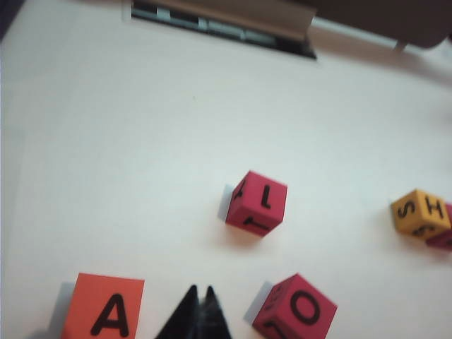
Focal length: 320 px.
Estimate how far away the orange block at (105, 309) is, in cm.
23.2
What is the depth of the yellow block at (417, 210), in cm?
46.0
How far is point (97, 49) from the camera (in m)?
0.461
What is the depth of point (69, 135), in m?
0.368
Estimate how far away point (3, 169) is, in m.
0.321
